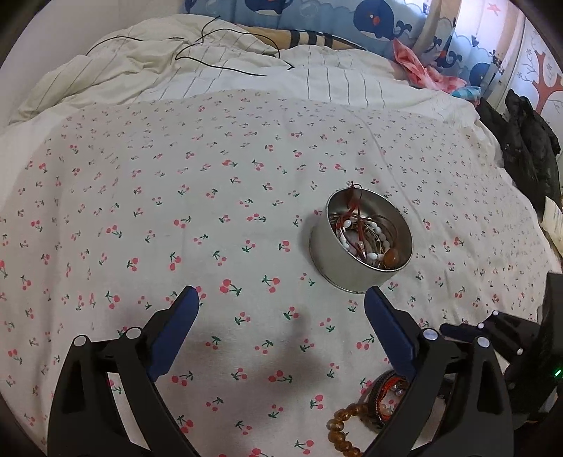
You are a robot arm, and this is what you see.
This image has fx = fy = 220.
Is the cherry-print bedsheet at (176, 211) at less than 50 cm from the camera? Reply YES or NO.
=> YES
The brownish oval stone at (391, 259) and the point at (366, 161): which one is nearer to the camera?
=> the brownish oval stone at (391, 259)
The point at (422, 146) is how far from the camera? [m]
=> 0.372 m
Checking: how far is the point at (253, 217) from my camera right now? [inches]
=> 8.8 in
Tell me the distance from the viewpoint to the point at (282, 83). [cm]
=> 42.8 cm
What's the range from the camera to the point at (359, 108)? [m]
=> 0.441 m
